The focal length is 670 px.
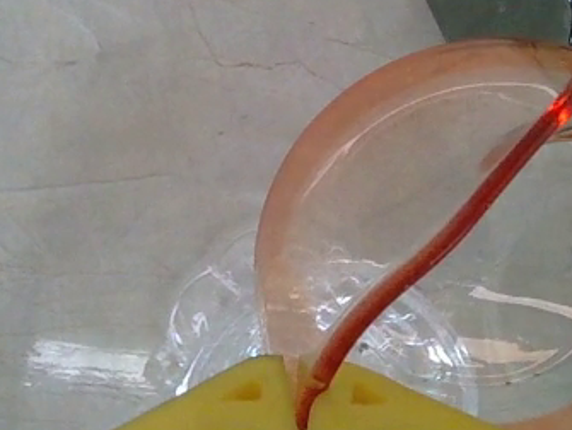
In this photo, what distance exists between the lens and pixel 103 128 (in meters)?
0.271

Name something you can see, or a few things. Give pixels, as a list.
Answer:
- orange see-through dripper (513, 244)

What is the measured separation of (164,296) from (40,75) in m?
0.105

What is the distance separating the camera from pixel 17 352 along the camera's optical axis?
0.926 ft

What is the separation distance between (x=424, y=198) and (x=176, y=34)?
0.147m

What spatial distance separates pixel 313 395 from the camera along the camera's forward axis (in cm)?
8.1

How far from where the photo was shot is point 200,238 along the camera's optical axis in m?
0.291

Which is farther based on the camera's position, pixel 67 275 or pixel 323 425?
pixel 67 275

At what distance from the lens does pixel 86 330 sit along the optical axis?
0.943 ft

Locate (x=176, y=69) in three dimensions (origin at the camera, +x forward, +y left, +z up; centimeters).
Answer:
(27.3, 4.5, 6.0)

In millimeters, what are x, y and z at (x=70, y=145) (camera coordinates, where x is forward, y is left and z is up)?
(269, 87, 28)

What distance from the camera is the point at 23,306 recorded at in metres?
0.279

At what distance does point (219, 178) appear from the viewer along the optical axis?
0.943 ft

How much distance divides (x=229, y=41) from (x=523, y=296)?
16.3 cm

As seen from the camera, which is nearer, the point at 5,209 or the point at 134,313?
the point at 5,209

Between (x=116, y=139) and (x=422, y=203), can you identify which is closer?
(x=422, y=203)

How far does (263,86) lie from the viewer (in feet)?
0.929

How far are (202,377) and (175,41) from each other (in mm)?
147
